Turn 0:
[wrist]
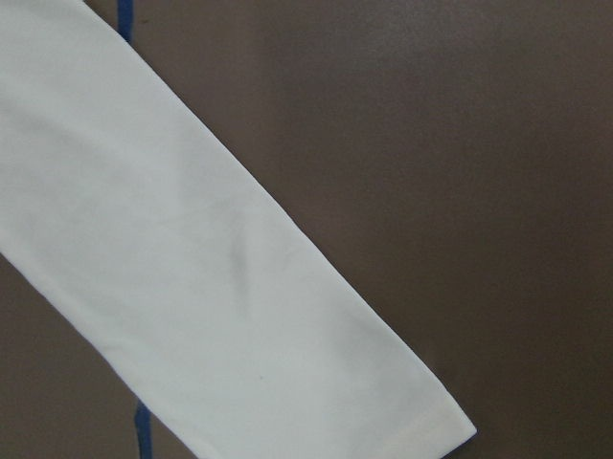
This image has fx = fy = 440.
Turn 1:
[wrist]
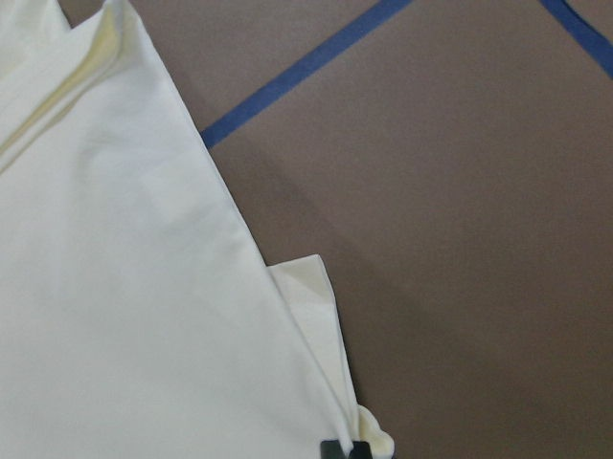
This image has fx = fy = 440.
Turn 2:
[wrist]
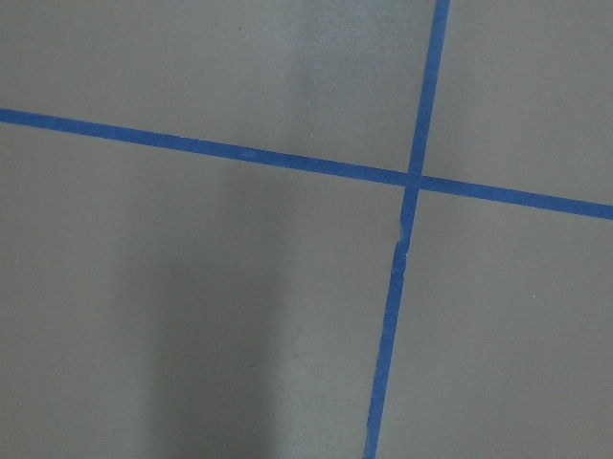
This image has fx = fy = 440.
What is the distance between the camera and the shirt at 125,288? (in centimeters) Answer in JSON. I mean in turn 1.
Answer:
{"result_cm": 21.5}
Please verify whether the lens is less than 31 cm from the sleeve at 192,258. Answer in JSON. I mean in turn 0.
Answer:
{"result": true}
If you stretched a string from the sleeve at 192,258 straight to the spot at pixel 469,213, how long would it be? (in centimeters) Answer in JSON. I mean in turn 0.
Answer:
{"result_cm": 14.3}
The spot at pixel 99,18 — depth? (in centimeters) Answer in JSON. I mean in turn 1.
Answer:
{"result_cm": 24.0}
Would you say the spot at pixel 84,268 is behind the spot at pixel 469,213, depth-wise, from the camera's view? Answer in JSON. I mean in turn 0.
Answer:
{"result": true}
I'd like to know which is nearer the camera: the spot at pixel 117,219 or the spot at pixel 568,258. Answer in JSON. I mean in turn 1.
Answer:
{"result": "spot at pixel 568,258"}
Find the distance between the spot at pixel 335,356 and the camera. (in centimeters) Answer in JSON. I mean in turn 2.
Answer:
{"result_cm": 32.2}
